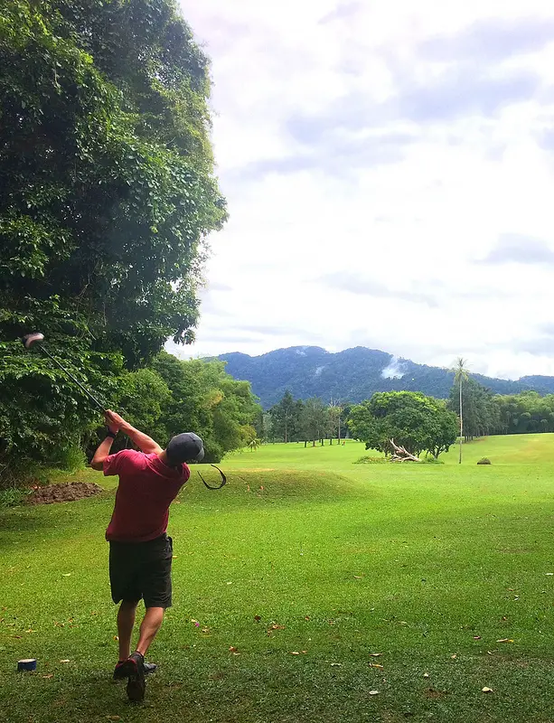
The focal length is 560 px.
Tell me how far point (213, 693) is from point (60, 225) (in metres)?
10.9

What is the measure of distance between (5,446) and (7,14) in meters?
9.09

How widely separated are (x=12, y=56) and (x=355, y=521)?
13.3 m

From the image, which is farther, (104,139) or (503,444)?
(503,444)

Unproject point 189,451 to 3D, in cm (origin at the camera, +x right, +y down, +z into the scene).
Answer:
(-70, 72, 447)

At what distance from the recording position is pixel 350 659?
17.3 feet

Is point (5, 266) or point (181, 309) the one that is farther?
point (181, 309)

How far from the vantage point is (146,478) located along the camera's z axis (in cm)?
454

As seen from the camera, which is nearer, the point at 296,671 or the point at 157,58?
the point at 296,671

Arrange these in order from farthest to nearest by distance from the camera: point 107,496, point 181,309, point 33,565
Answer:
point 107,496, point 181,309, point 33,565

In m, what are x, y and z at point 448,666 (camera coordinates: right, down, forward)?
(1.54, 2.73, 5.02)

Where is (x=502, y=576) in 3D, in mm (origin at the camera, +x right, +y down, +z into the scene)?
(3511, 3349, 8742)

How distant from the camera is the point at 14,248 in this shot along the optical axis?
1132 cm

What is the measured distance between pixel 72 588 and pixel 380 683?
5.82m

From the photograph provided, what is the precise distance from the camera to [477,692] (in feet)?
14.5

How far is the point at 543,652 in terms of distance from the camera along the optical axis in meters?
5.36

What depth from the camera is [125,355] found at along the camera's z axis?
1534 centimetres

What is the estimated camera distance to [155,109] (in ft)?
52.4

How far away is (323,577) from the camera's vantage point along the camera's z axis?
9.09 metres

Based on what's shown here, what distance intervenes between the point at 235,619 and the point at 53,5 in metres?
13.8

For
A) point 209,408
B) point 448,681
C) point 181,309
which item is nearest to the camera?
point 448,681

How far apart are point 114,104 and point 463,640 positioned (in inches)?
490

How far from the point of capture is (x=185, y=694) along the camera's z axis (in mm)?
4395
